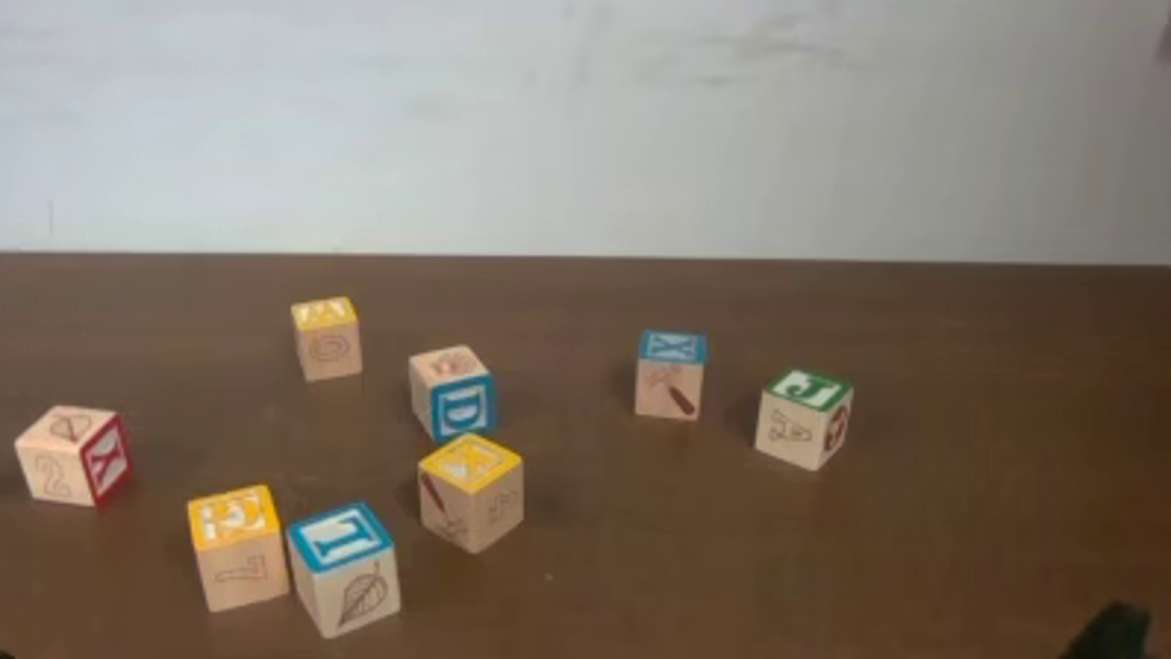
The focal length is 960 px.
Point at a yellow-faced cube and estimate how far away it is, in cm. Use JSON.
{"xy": [230, 516], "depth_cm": 34.7}
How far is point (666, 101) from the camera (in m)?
0.580
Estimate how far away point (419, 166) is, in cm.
61.0
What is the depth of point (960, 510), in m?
0.391
